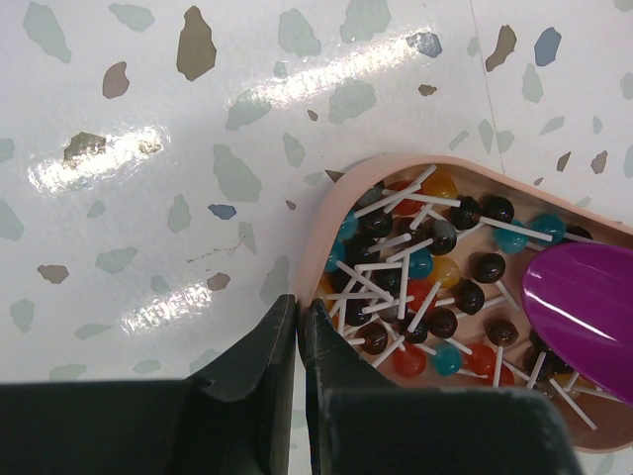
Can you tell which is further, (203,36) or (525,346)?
(525,346)

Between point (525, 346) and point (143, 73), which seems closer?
point (143, 73)

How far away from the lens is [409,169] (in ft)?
0.518

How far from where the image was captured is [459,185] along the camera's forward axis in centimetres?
16.8

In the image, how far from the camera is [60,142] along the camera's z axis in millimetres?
144

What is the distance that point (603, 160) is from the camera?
0.188 metres

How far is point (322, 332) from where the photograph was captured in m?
0.103

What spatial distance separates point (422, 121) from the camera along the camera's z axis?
167 mm

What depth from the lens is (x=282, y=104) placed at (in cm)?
15.5

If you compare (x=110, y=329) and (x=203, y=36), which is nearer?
(x=203, y=36)

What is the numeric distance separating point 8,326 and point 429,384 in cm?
18.9

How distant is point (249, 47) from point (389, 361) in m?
0.150

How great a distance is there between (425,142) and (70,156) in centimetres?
14.4

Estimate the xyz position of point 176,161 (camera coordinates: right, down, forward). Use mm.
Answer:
(-59, -32, 154)

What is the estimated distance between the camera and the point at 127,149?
0.149m

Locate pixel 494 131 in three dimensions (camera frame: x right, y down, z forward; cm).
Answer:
(7.7, -5.0, 17.3)

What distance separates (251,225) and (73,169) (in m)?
0.071
